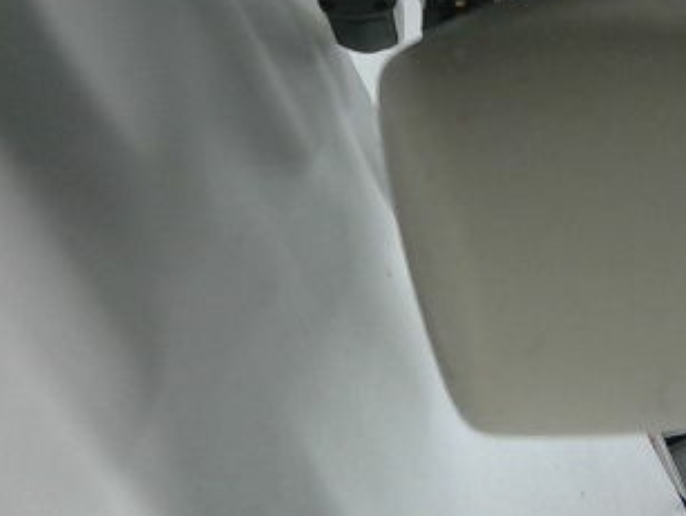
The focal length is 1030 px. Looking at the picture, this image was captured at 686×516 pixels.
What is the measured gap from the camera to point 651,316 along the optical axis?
106mm

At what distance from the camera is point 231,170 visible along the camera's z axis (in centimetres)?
17.5

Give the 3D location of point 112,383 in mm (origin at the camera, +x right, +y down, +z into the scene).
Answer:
(-27, 14, 127)

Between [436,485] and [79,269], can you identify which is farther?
[436,485]

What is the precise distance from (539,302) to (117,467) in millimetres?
51

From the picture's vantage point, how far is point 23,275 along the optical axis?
117 mm

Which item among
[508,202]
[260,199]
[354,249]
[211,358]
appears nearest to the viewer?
[508,202]

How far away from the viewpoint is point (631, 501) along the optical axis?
45.9 centimetres

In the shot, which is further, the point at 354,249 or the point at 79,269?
the point at 354,249

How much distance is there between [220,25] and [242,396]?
0.071m

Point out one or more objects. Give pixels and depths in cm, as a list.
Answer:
- cup (635, 197): 10.2 cm

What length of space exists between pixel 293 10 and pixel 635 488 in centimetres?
33.6

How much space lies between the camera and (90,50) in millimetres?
144

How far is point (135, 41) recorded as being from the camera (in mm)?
156

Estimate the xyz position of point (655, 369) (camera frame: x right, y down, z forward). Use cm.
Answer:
(3.3, 1.2, 10.9)

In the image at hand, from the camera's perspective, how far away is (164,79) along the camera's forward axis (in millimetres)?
162

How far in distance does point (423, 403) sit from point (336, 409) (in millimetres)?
49

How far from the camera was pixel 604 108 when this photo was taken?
10.2 cm
